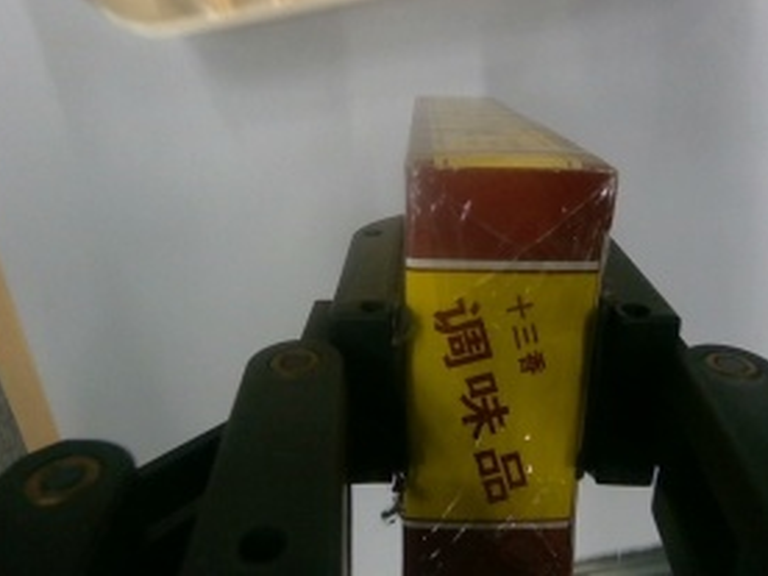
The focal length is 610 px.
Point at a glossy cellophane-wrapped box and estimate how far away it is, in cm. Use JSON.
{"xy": [510, 207], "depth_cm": 7.5}
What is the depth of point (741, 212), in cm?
29.7
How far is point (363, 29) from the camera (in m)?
0.268
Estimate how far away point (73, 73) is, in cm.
26.7
